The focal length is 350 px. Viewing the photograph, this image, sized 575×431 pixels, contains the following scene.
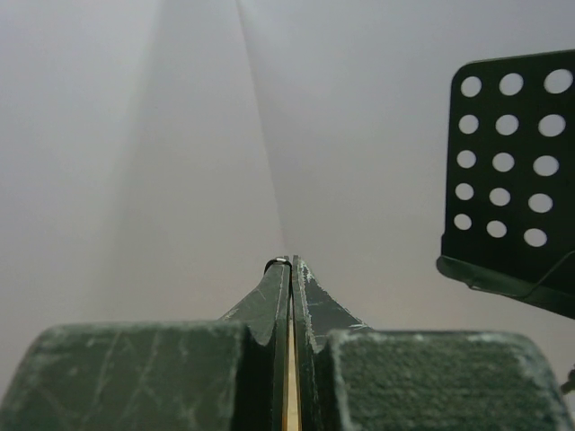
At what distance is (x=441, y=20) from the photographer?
0.598 meters

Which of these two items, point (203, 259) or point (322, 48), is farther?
point (203, 259)

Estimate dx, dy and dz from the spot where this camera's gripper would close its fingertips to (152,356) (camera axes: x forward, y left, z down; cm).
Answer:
(-11.8, 1.1, -0.6)

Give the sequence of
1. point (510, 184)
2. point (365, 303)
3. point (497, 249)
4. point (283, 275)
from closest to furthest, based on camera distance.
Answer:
point (283, 275), point (510, 184), point (497, 249), point (365, 303)

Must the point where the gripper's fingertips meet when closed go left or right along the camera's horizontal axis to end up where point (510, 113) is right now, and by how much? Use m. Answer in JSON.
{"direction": "right", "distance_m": 0.242}

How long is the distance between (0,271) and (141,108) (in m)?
0.389

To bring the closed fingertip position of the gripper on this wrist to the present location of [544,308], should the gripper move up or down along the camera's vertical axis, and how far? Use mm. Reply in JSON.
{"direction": "down", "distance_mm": 81}

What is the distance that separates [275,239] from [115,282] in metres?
0.477

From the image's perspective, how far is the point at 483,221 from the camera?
17.77 inches

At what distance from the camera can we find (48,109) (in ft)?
1.984

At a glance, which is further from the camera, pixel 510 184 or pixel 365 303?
pixel 365 303

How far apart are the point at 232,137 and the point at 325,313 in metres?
0.872

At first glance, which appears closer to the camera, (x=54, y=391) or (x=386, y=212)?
(x=54, y=391)

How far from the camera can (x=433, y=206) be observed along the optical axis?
752mm

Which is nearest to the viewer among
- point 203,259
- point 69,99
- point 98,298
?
point 69,99

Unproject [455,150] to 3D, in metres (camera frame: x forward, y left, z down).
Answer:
(0.449, -0.206, -0.090)

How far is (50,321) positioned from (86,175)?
27.9cm

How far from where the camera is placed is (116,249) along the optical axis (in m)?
0.719

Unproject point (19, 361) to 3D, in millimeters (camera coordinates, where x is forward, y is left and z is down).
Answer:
(614, 484, 247)

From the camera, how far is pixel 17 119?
22.68 inches

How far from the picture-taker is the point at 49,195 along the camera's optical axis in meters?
0.620

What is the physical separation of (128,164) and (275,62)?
1.412 feet

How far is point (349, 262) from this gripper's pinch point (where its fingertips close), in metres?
0.842

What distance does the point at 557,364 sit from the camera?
0.709m

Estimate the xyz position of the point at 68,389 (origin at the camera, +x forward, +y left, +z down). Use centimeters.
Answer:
(3.0, 1.9, 1.4)

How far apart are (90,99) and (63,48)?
0.089 m

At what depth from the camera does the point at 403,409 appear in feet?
0.095
